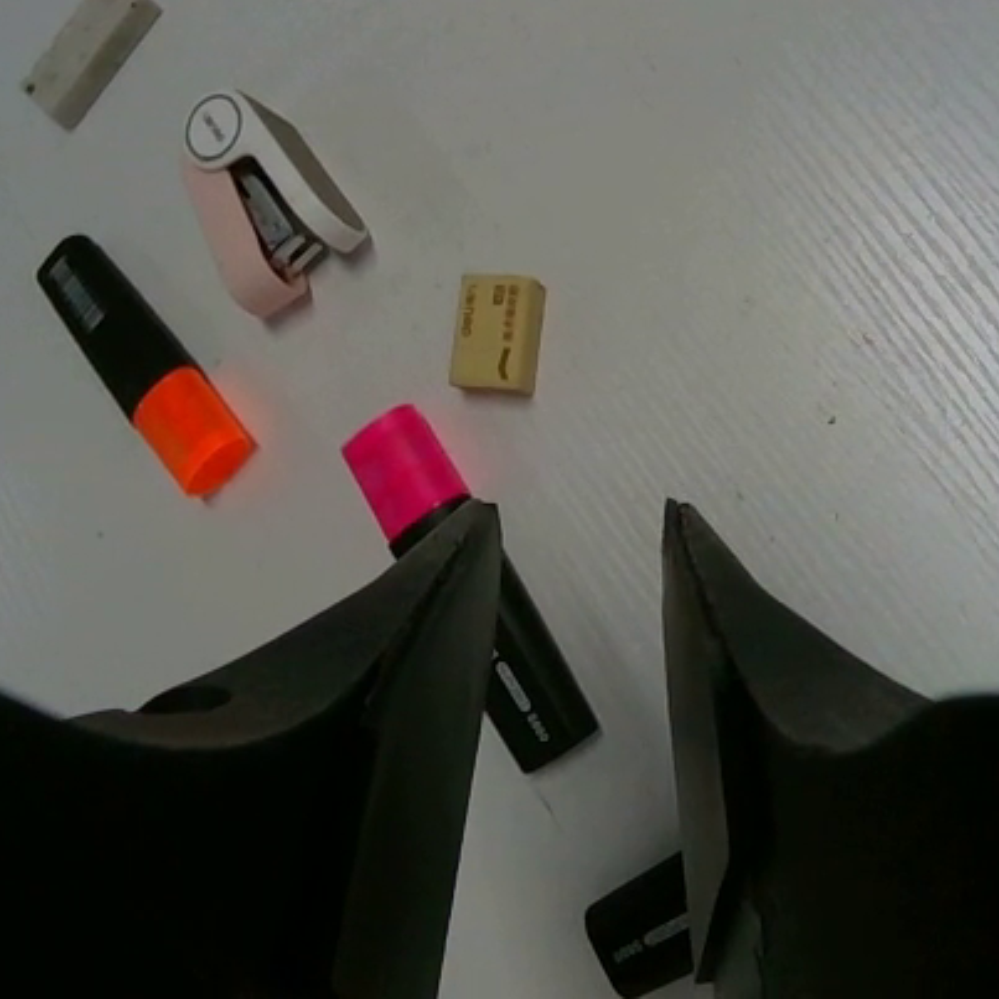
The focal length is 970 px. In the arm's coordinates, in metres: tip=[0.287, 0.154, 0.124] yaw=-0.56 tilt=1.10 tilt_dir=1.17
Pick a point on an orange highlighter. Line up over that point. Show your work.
Orange highlighter: at (169, 402)
Where the gripper would land: (719, 558)
Error right in the picture ≈ -0.168 m
Error up in the picture ≈ 0.046 m
Picture right, in the arm's axes = (cos(yaw), sin(yaw)) = (cos(-0.56), sin(-0.56)) = (0.847, -0.531)
Picture up, in the arm's axes = (-sin(yaw), cos(yaw)) = (0.531, 0.847)
Move = error right * picture right + error up * picture up = -0.168 * (0.847, -0.531) + 0.046 * (0.531, 0.847) = (-0.118, 0.128) m
Target = tip + move = (0.287, 0.154) + (-0.118, 0.128) = (0.169, 0.282) m
Distance to move = sqrt((-0.118)^2 + 0.128^2) = 0.174 m
Lined up before the move (within 0.02 m)? 0.174 >= 0.02, so no
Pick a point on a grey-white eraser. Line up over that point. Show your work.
Grey-white eraser: at (115, 13)
Where the gripper would land: (719, 558)
Error right in the picture ≈ -0.209 m
Error up in the picture ≈ 0.186 m
Picture right, in the arm's axes = (cos(yaw), sin(yaw)) = (cos(-0.56), sin(-0.56)) = (0.847, -0.531)
Picture up, in the arm's axes = (-sin(yaw), cos(yaw)) = (0.531, 0.847)
Move = error right * picture right + error up * picture up = -0.209 * (0.847, -0.531) + 0.186 * (0.531, 0.847) = (-0.078, 0.269) m
Target = tip + move = (0.287, 0.154) + (-0.078, 0.269) = (0.209, 0.423) m
Distance to move = sqrt((-0.078)^2 + 0.269^2) = 0.280 m
Lined up before the move (within 0.02 m)? 0.280 >= 0.02, so no
